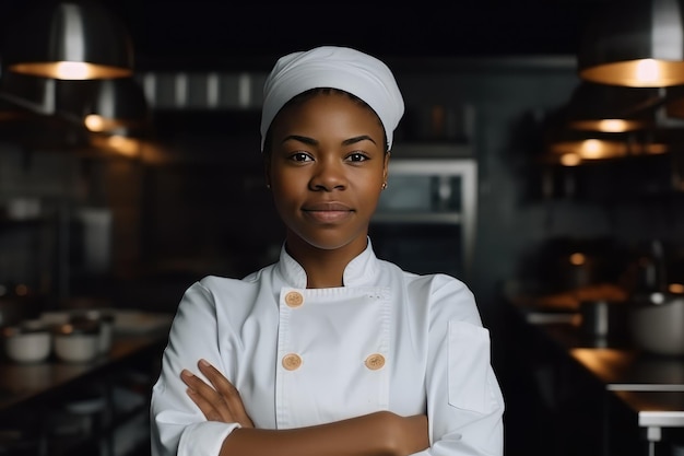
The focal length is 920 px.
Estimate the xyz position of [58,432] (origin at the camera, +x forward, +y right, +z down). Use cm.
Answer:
(300, -93, 67)

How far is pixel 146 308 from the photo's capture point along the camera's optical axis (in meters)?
5.66

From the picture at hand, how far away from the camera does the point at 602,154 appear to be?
4887 millimetres

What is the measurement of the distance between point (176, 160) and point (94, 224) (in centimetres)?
65

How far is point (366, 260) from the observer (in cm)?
152

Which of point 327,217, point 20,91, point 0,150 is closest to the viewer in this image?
point 327,217

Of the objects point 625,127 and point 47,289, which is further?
point 47,289

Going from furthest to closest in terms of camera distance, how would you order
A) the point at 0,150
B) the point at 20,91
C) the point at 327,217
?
1. the point at 0,150
2. the point at 20,91
3. the point at 327,217

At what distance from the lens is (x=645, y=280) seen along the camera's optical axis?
4453mm

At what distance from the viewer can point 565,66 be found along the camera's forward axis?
217 inches

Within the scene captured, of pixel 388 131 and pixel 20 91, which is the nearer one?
pixel 388 131

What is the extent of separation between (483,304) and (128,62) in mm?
3366

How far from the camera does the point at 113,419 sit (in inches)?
129

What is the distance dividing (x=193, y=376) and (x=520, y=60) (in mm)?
4457

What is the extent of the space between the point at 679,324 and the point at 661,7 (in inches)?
37.3

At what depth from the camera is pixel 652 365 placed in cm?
265

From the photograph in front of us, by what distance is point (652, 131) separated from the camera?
4309 millimetres

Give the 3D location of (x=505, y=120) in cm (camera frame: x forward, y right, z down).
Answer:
(561, 100, -65)

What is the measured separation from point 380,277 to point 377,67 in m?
0.35

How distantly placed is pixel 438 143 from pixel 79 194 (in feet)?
7.16

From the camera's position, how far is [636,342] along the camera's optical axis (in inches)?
111

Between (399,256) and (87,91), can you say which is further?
(399,256)

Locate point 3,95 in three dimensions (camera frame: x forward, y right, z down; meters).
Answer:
(3.17, -1.17, -0.46)
